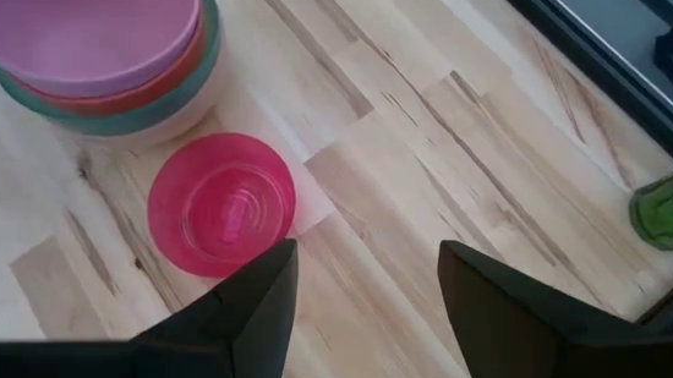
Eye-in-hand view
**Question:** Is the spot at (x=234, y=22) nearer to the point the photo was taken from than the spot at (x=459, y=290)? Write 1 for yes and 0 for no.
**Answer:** 0

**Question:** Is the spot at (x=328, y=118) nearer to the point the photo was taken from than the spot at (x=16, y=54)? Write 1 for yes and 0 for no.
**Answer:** 0

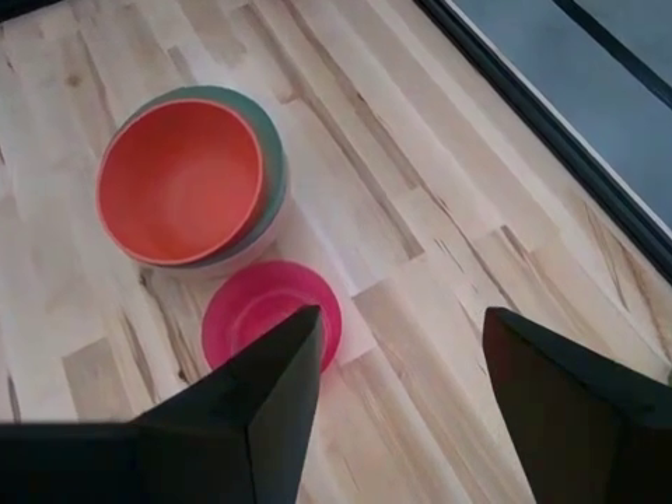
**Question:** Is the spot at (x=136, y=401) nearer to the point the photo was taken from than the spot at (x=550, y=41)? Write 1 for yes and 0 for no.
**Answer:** 1

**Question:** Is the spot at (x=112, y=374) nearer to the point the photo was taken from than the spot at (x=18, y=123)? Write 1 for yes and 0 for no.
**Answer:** 1

